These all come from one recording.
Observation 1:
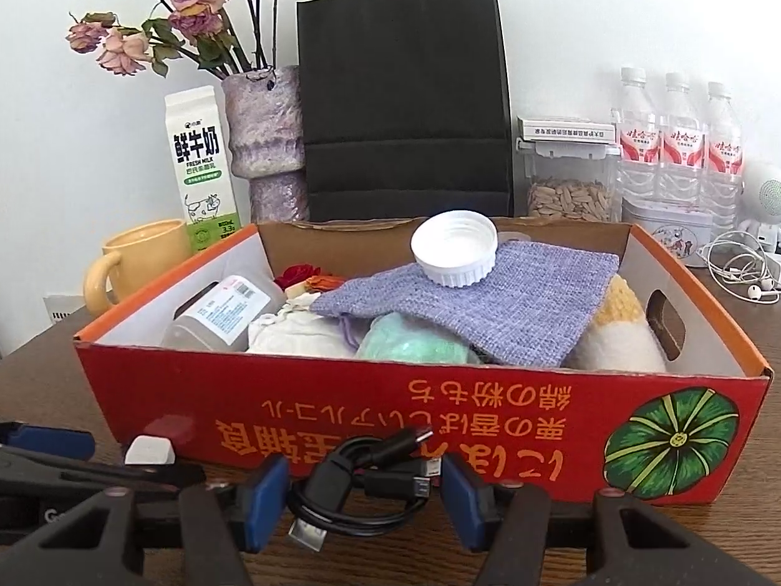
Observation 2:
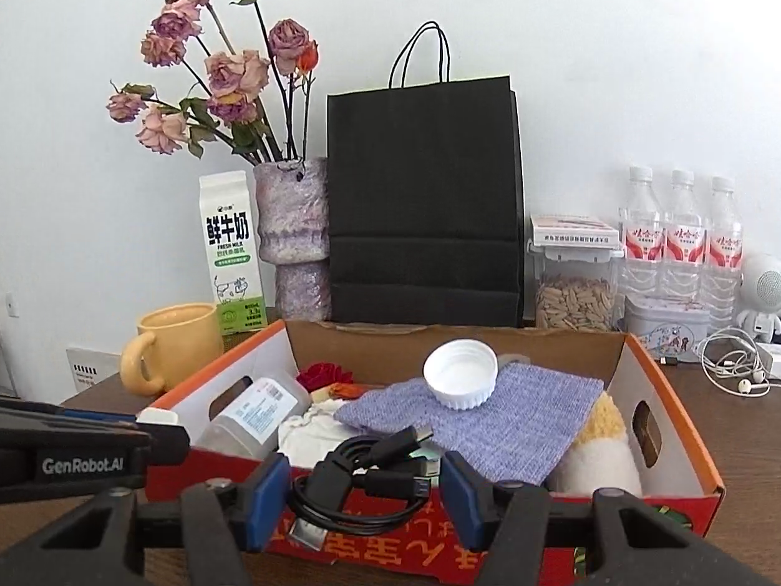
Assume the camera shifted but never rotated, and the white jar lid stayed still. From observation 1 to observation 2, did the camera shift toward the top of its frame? yes
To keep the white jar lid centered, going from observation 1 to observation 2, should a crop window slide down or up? down
